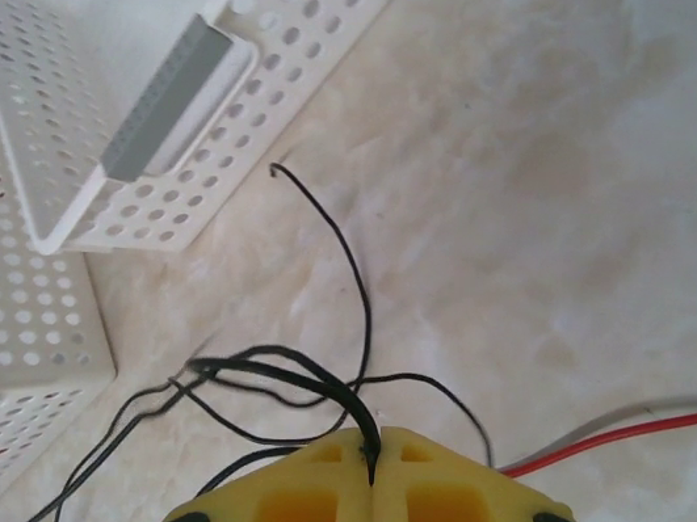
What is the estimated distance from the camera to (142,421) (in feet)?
1.074

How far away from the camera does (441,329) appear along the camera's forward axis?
21.4 centimetres

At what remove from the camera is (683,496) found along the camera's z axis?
0.158m

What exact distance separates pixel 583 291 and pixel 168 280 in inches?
9.65

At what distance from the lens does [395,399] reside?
22.3 centimetres

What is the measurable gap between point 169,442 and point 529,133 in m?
0.262

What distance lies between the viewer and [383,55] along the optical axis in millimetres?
249

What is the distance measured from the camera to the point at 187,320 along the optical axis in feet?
1.027

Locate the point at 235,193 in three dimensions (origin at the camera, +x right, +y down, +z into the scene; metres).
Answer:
(-0.064, -0.039, 0.299)

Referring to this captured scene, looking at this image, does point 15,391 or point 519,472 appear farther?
point 15,391

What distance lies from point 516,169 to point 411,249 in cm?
5.6

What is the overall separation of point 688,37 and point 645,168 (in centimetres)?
4.7

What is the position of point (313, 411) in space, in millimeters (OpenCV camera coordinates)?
(-17, 72, 249)

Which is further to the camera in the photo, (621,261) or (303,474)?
(621,261)

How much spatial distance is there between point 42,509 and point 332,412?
0.926 ft

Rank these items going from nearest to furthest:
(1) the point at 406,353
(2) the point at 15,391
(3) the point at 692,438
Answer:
(3) the point at 692,438
(1) the point at 406,353
(2) the point at 15,391

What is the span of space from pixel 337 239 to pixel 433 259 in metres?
0.053

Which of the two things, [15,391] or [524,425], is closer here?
[524,425]

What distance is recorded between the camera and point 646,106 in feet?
0.580

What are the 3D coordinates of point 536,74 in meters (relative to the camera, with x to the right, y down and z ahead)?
(0.075, -0.075, 0.202)

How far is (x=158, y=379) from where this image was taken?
0.323m

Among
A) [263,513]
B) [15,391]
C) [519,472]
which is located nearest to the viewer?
[263,513]

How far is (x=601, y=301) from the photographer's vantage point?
17.8cm
